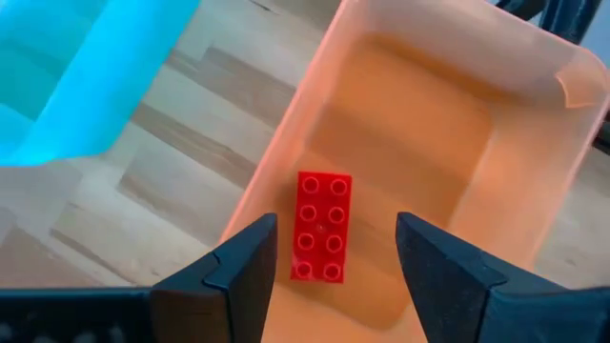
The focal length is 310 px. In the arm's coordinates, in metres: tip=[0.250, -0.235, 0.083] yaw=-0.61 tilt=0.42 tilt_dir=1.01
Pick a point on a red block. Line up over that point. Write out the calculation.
Red block: at (325, 189)
Going straight down, the gripper lands at: (333, 211)
Error right in the image ≈ -0.004 m
Error up in the image ≈ 0.013 m
Image right, in the arm's axes = (cos(yaw), sin(yaw)) = (cos(-0.61), sin(-0.61)) = (0.820, -0.573)
Image up, in the arm's axes = (-sin(yaw), cos(yaw)) = (0.573, 0.820)
Move = error right × image right + error up × image up = -0.004 × (0.820, -0.573) + 0.013 × (0.573, 0.820) = (0.004, 0.013) m
Goal = tip + move = (0.250, -0.235) + (0.004, 0.013) = (0.254, -0.222) m
Distance to move = √(0.004² + 0.013²) = 0.014 m
Lined up before moving (within 0.02 m)? 0.014 < 0.02, so yes
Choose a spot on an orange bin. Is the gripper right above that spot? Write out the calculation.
Orange bin: at (448, 108)
Going straight down, the gripper lands at: (333, 211)
Error right in the image ≈ 0.077 m
Error up in the image ≈ 0.066 m
Image right, in the arm's axes = (cos(yaw), sin(yaw)) = (cos(-0.61), sin(-0.61)) = (0.820, -0.573)
Image up, in the arm's axes = (-sin(yaw), cos(yaw)) = (0.573, 0.820)
Move = error right × image right + error up × image up = 0.077 × (0.820, -0.573) + 0.066 × (0.573, 0.820) = (0.101, 0.010) m
Goal = tip + move = (0.250, -0.235) + (0.101, 0.010) = (0.351, -0.225) m
Distance to move = √(0.101² + 0.010²) = 0.101 m
Lined up (within 0.02 m)? 0.101 ≥ 0.02, so no
